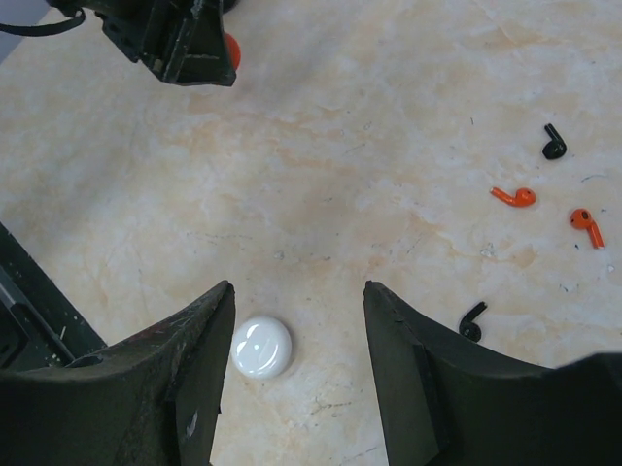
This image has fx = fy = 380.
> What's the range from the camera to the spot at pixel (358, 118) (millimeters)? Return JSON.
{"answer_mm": 360}
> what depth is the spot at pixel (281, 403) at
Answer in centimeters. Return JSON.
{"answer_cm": 30.0}
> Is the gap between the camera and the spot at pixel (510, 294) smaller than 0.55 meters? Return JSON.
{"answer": true}
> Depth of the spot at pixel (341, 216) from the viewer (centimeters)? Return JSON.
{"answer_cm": 33.4}
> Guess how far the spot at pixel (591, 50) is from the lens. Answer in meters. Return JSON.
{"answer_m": 0.325}
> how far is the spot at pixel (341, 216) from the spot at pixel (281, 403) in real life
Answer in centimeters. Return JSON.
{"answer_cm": 16.1}
